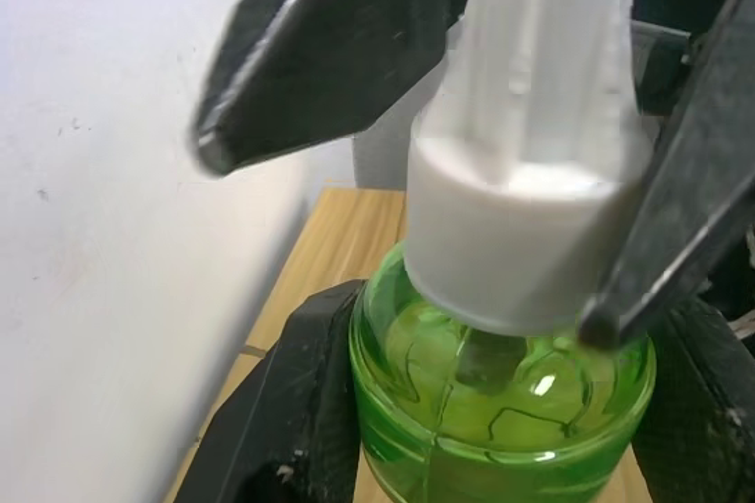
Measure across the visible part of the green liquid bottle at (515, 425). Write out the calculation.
Physical size ≈ 3.6 cm
Opposite edges: (352, 363), (615, 464)
Apparent size = √((615 − 352)² + (464 − 363)²) = 282 px
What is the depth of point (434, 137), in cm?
5.6
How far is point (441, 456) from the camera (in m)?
0.07
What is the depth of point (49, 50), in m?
0.27
